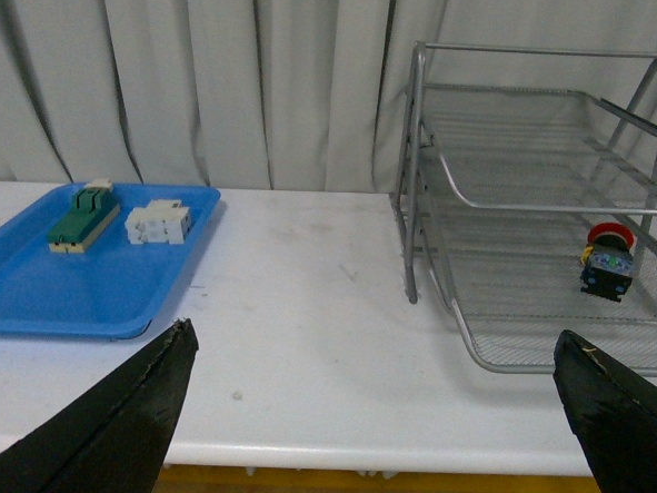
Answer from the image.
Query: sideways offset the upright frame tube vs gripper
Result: Right: 3.5 inches
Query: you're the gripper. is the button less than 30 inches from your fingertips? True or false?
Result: True
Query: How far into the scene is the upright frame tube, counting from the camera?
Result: Around 20.0 inches
